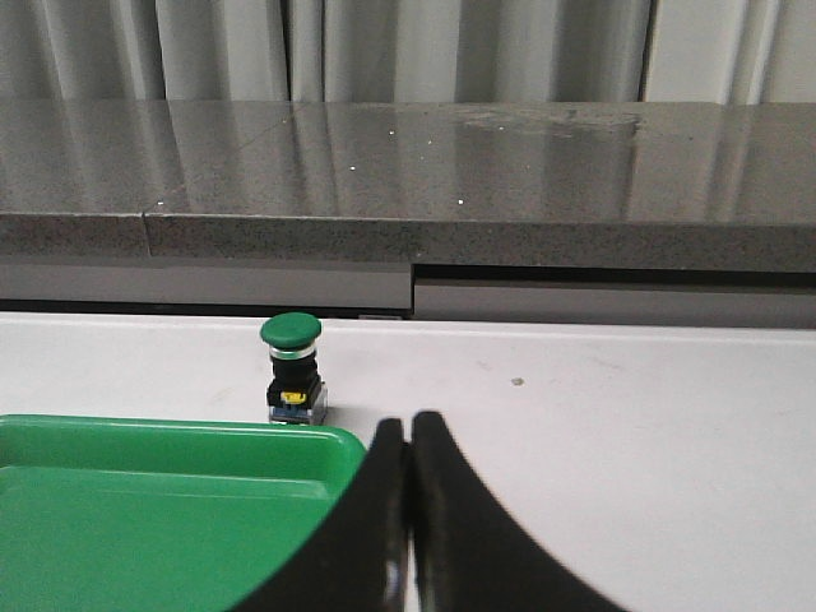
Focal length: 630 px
Input: Estimate the left/right move needed to align the gripper with the green cap.
Output: 7.3cm left.
Input: Estimate the left/right move needed to align the gripper with the green tray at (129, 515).
Output: 15.8cm left.
Input: How far should the end effector advance along its axis to be level with the green tray?
Output: About 18.9cm.
Input: What is the depth gap between the gripper fingertips and the green cap, along the approach direction only?
Output: About 25.7cm.
